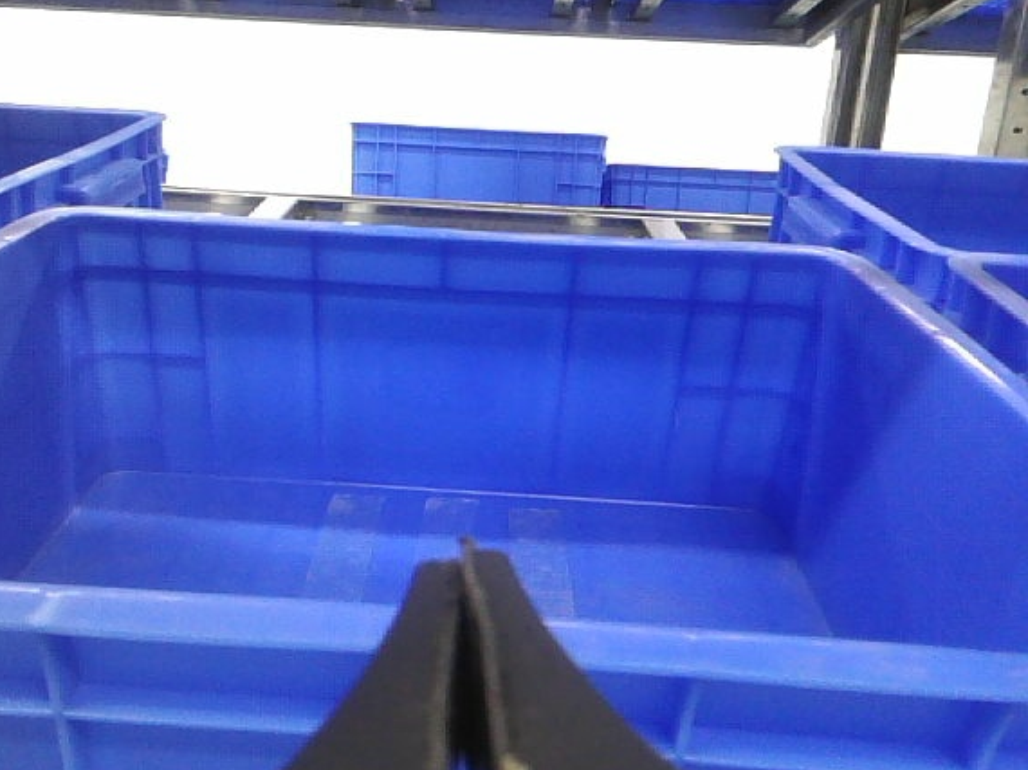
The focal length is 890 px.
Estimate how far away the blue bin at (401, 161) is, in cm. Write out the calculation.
Physical span ≈ 41.5 cm
Opposite edges: (354, 159), (603, 171)
Span in the image = √((603 − 354)² + (171 − 159)²) = 249 px
Depth = focal length × physical span ÷ span in the image = 890 × 41.5 ÷ 249 = 148.3 cm
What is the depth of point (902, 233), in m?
0.526
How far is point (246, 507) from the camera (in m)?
0.505
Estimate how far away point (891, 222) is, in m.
0.548
